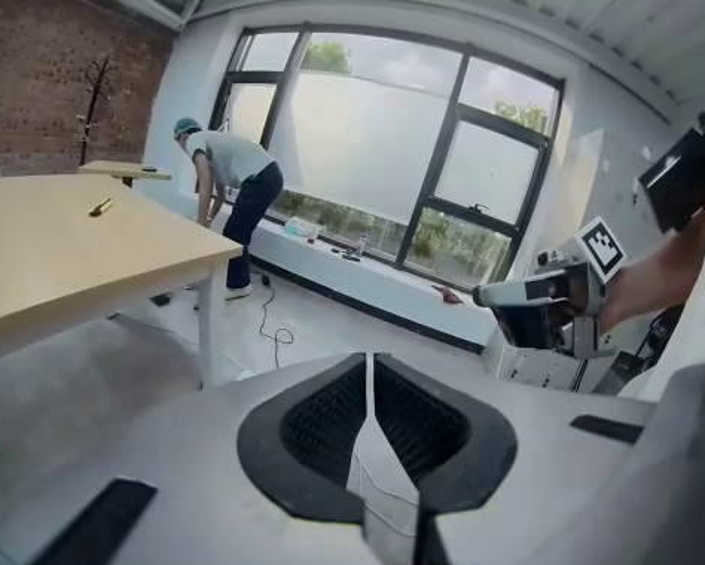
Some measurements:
What distance separates the surface at (194, 191) from the camera? Measure in feet. Roughly is fine. Reply in plain English.
8 feet from the camera.

What's the camera's distance to the person at (234, 174)? Measure in feet. Roughly is fine. Reply in plain English.
About 4 feet.

whether the surface at (345, 231) is farther from the viewer than the surface at (278, 304)
Answer yes or no.
yes

